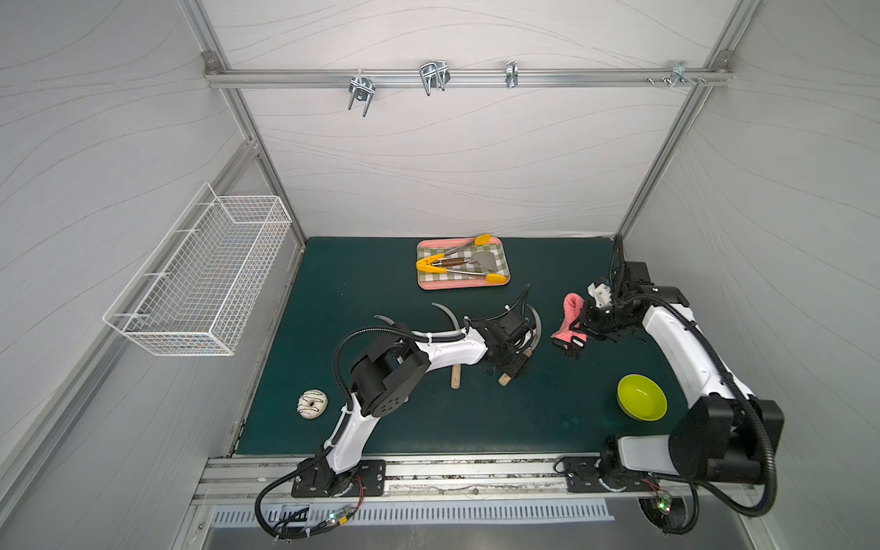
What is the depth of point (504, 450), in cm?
79.0
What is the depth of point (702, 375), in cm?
46.0
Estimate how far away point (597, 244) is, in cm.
127.3
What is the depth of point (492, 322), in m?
0.756
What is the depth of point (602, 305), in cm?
75.7
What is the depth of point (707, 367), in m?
0.467
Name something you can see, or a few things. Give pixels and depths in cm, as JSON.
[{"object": "small metal spatula", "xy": [487, 260], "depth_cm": 116.7}, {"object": "yellow tipped metal tongs", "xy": [425, 264], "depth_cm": 111.6}, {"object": "pink checkered tray", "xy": [453, 262], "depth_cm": 113.4}, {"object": "lime green bowl", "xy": [641, 398], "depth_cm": 86.6}]
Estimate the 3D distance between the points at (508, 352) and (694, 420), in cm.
38.7
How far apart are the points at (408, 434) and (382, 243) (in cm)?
64.3
